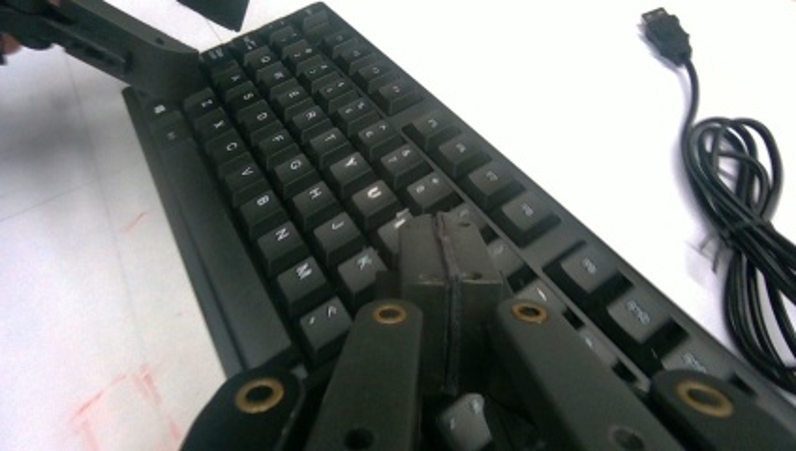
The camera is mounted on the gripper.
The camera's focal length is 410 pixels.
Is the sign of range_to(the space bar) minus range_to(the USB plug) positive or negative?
Negative

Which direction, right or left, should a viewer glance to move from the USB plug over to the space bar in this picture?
Left

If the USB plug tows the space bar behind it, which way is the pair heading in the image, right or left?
Right

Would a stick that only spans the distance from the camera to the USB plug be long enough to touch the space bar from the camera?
Yes

